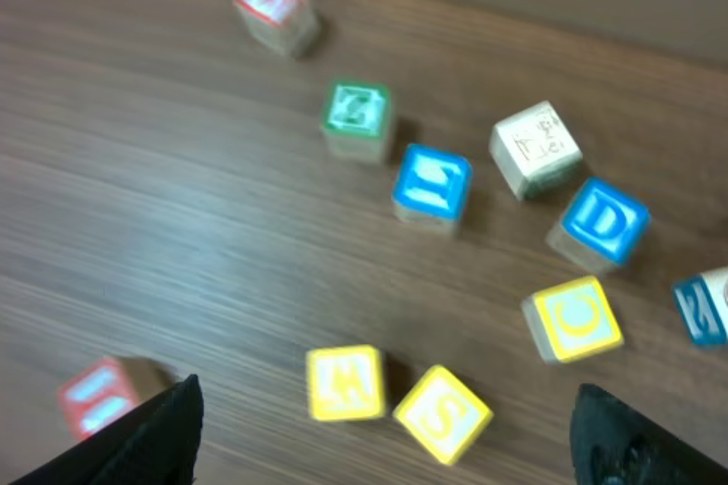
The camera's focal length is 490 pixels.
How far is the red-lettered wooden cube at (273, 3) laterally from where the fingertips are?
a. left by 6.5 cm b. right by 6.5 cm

a

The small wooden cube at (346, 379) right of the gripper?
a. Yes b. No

b

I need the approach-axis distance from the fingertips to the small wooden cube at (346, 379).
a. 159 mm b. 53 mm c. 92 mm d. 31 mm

c

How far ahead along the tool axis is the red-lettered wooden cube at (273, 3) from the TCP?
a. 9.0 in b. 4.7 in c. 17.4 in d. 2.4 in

a

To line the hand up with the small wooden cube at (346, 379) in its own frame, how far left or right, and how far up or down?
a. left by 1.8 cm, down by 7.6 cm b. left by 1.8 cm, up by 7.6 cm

a

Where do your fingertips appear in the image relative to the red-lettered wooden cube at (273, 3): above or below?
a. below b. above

a

